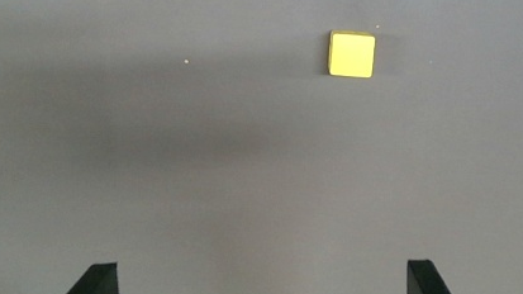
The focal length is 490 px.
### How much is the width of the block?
Maybe 0.054 metres.

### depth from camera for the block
The depth is 0.584 metres.

